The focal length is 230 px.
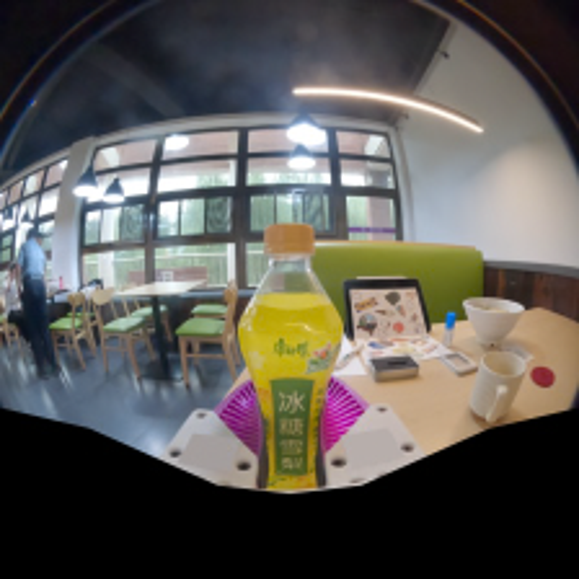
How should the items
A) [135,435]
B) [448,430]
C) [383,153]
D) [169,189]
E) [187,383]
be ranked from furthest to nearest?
[383,153] → [169,189] → [187,383] → [135,435] → [448,430]

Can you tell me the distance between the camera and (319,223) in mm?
3076

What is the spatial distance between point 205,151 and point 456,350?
3503 mm

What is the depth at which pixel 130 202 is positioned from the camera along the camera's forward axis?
2.489 metres

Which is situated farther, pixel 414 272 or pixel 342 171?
pixel 342 171

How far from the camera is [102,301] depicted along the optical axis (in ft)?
5.044

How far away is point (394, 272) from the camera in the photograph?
117.8 centimetres

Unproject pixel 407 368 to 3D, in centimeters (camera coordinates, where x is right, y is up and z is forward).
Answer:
(20.6, -14.2, 34.5)

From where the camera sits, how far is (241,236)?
3017mm

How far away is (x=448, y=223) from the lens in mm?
1859

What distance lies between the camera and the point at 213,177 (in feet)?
9.108

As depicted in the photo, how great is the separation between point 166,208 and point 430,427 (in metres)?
3.430

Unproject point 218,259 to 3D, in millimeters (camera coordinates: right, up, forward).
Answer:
(-1005, 395, 3008)

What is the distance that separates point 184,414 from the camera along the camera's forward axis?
52.48 inches

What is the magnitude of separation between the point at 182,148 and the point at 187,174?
472 mm

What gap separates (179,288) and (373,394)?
202.0 cm

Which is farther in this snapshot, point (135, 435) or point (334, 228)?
point (334, 228)

